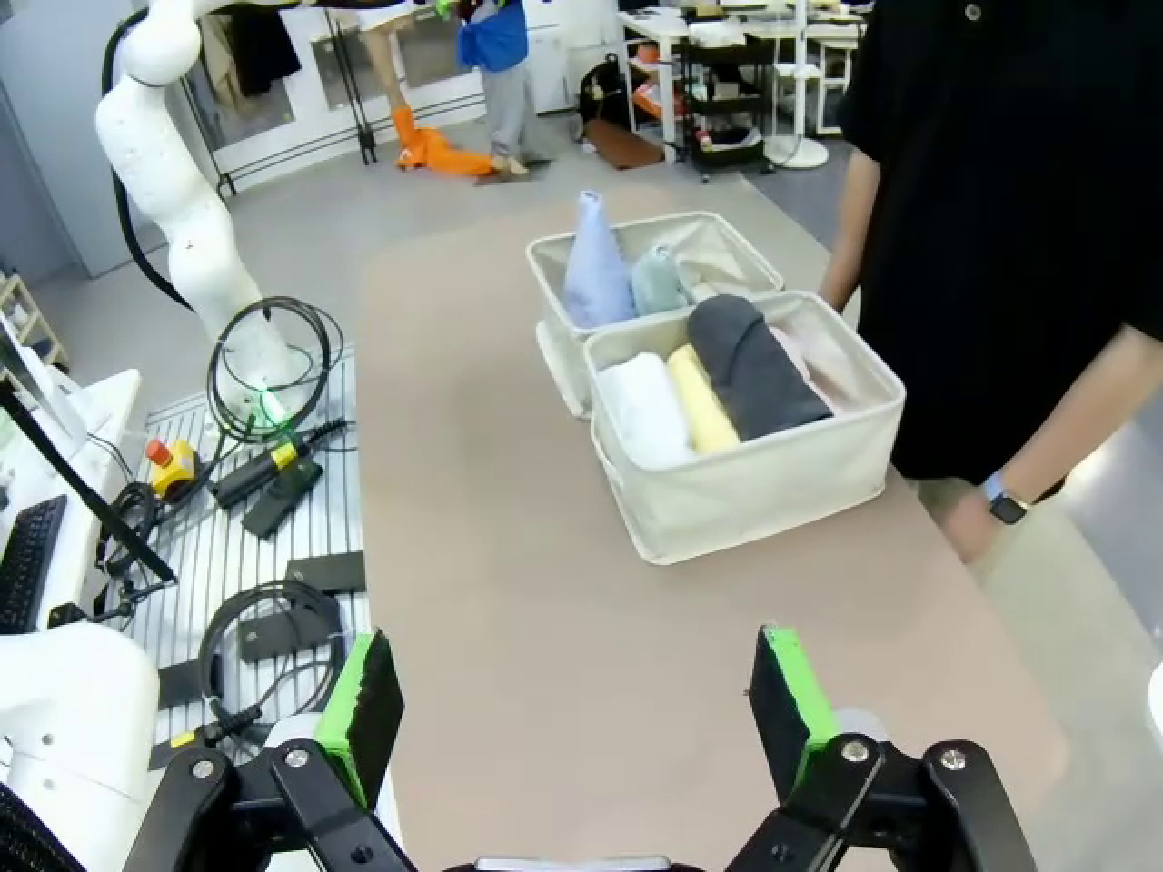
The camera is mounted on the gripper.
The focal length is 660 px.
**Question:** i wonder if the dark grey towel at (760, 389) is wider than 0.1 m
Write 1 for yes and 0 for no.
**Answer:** 0

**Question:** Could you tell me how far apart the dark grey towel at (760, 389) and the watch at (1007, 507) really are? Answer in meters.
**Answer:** about 0.331 m

